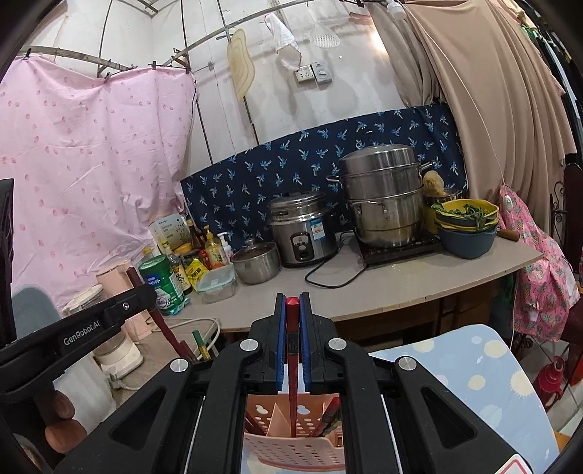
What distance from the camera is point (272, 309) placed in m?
0.638

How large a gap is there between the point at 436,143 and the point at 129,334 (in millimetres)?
1380

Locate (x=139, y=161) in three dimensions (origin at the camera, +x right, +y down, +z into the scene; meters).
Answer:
(-0.697, -0.379, 0.803)

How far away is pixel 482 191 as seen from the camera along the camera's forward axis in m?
0.746

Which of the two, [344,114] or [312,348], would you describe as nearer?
[312,348]

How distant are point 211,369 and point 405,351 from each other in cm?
44.7

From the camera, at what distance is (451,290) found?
469 mm

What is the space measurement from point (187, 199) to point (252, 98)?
2.169 feet

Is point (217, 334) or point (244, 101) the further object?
point (244, 101)

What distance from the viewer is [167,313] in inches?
28.68

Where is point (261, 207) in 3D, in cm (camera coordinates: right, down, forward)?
(-15.6, -18.8, 111.0)

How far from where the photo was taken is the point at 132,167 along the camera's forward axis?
78.3 cm

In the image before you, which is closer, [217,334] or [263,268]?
[217,334]

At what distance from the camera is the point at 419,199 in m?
0.644

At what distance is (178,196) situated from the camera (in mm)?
1100

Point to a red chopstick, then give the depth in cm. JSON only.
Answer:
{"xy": [292, 310], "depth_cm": 11.1}

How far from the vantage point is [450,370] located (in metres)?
0.289

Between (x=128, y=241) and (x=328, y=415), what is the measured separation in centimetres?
92.3

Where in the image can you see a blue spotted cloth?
(474, 368)
